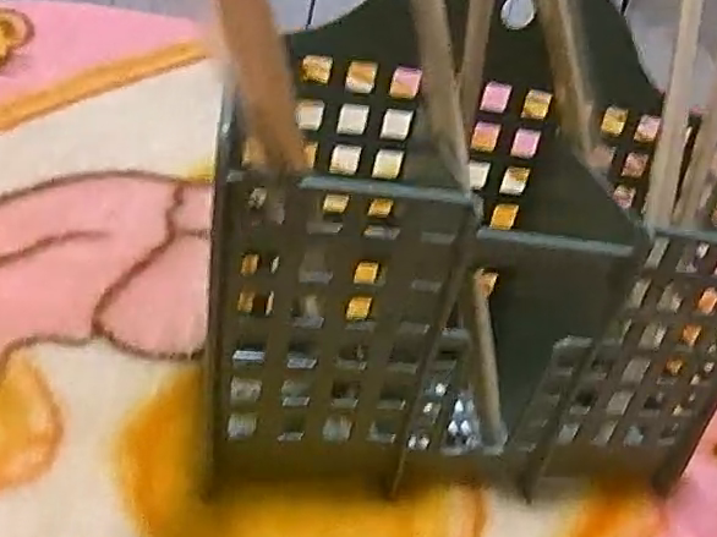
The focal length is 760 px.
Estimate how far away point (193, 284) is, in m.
0.301
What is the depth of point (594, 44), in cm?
22.8
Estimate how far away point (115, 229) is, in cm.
31.6
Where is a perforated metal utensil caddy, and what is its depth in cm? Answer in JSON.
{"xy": [339, 370], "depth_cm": 21.0}
